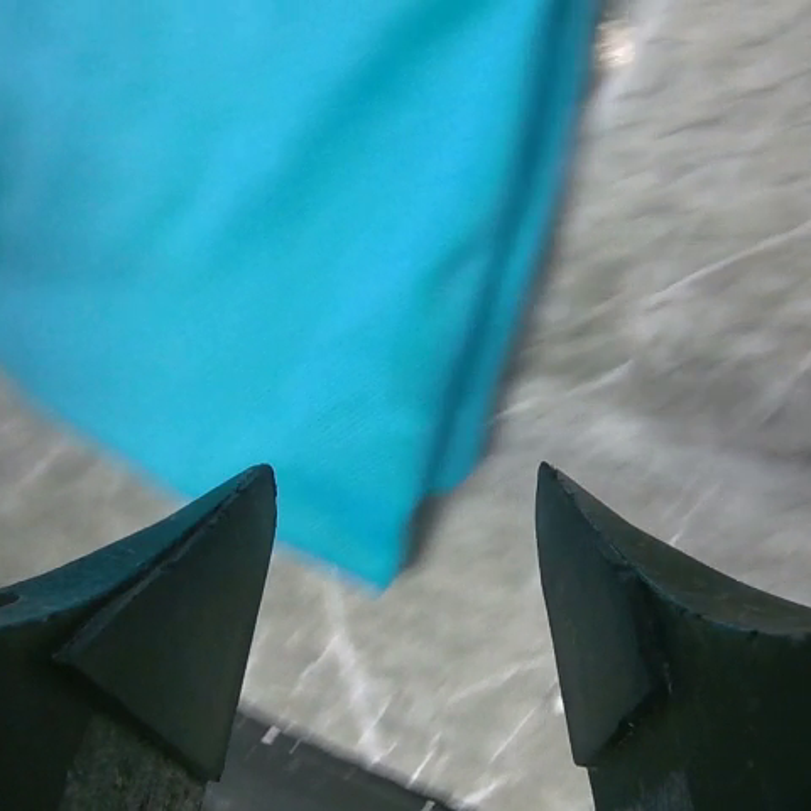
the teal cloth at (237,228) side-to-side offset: left by 0.048 metres
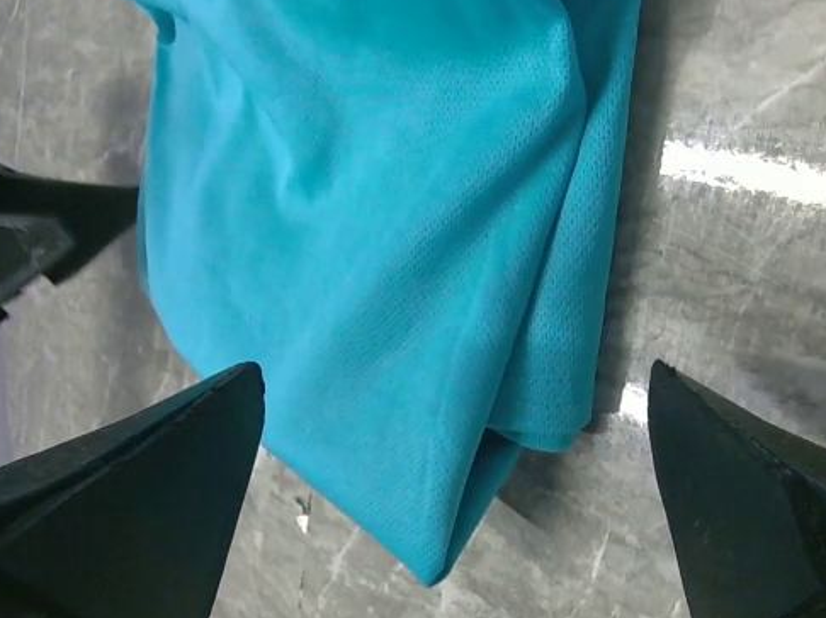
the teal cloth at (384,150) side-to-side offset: left by 0.022 metres
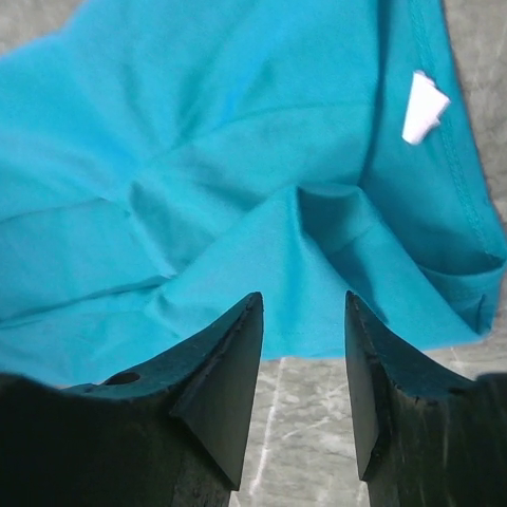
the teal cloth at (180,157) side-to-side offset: left by 0.073 metres
